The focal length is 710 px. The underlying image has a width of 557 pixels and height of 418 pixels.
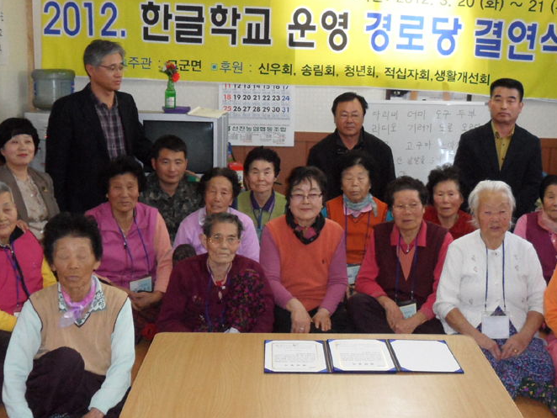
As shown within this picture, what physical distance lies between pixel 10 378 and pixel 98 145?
2.04m

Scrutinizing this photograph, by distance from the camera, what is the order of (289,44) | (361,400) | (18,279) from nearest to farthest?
1. (361,400)
2. (18,279)
3. (289,44)

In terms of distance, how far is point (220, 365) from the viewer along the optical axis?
2662 millimetres

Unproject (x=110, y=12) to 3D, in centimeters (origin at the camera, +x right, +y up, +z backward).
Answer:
(-132, 156, -566)

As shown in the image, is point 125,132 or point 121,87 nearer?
point 125,132

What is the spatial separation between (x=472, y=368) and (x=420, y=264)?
109 centimetres

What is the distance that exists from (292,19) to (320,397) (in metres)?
3.93

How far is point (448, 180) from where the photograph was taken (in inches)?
155

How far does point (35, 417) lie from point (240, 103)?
3395 millimetres

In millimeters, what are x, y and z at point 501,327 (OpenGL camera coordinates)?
(1084, -577, -3446)

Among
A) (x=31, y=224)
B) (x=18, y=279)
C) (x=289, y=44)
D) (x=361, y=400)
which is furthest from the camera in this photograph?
(x=289, y=44)

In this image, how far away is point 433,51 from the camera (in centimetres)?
571

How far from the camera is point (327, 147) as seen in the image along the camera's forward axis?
4682mm

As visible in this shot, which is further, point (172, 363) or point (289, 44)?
point (289, 44)

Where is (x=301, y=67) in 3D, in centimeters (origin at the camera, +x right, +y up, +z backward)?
(19, 115, -578)

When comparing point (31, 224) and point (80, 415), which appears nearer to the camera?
point (80, 415)

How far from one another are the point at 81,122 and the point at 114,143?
0.25 m

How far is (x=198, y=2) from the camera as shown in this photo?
567 centimetres

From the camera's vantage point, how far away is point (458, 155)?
4869mm

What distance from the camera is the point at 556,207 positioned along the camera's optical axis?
3864 mm

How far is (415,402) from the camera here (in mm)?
2377

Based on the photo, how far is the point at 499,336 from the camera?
136 inches

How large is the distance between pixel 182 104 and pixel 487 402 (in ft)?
13.6
